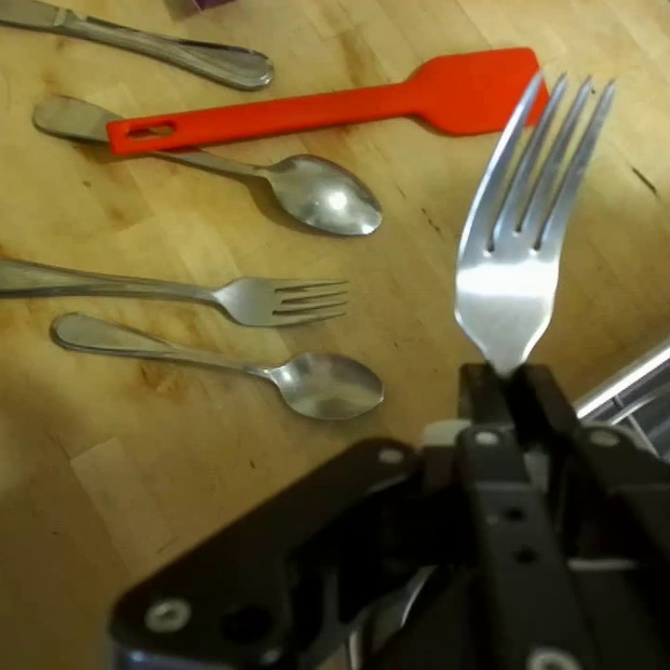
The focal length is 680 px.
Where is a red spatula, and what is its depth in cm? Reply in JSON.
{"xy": [326, 106], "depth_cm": 39.1}
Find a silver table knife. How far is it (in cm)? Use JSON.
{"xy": [148, 46], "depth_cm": 38.7}
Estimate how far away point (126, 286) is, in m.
0.347
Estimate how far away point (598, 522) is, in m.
0.113
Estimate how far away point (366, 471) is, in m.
0.115
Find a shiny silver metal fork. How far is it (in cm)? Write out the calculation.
Location: (509, 303)
Edge pixels: (471, 202), (565, 229)
Span in pixels = sqrt((565 - 471)^2 + (229 - 202)^2) = 98 px
Physical span: about 2.3 cm
Distance from the camera = focal length * physical span / span in pixels = 680 * 2.3 / 98 = 16.0 cm
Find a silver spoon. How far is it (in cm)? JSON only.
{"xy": [324, 383], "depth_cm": 34.3}
